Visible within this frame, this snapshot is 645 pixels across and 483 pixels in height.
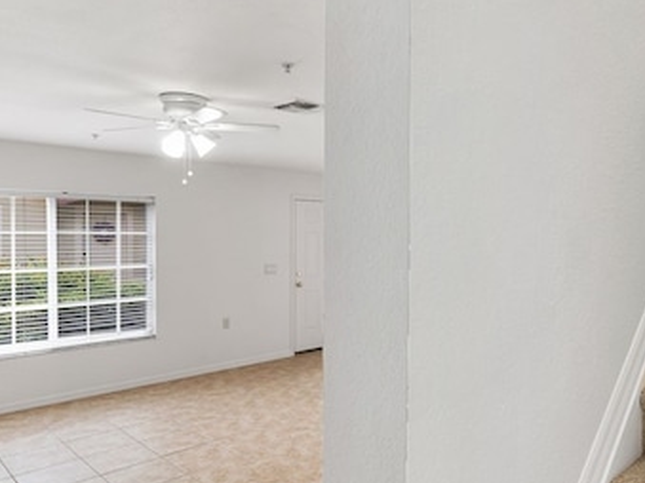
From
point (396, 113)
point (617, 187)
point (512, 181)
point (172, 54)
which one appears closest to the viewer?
point (396, 113)

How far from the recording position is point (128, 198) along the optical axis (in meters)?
6.06

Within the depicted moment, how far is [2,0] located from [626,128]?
2237 mm

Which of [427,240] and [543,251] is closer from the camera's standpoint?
[427,240]

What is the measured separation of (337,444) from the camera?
887 millimetres

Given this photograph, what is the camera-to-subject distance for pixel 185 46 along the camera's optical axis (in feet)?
8.91

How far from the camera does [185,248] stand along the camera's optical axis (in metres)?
6.42

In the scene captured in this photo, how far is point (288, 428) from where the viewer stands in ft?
15.2

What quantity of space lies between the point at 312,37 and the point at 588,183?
1.70 m

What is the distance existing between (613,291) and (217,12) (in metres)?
1.84

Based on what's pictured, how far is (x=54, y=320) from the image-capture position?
5.81m

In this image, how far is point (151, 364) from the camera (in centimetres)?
619

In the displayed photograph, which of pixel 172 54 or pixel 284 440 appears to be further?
pixel 284 440

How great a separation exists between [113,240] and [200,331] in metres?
1.35

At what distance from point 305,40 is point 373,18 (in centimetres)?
187

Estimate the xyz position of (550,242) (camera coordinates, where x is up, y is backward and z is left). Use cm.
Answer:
(0, -104, -46)

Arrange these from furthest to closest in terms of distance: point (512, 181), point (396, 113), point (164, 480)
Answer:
point (164, 480) → point (512, 181) → point (396, 113)

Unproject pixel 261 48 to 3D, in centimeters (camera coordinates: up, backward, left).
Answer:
(91, -270, 27)

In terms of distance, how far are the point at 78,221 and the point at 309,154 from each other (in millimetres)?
2351

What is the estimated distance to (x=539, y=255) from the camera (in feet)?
3.33

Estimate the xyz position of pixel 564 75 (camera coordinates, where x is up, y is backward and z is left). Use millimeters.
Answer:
(346, -1086, -504)

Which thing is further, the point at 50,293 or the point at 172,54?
the point at 50,293

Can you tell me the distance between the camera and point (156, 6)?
89.6 inches
